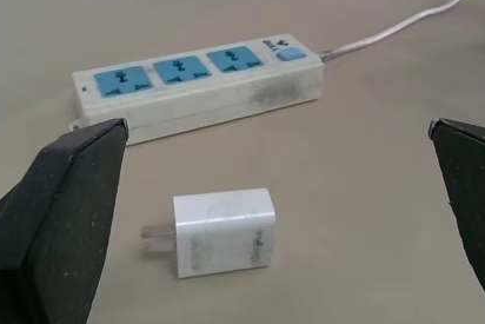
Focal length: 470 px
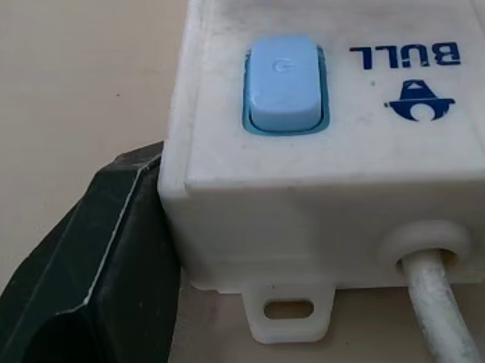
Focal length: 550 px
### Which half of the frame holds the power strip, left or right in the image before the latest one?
left

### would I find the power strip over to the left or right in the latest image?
right

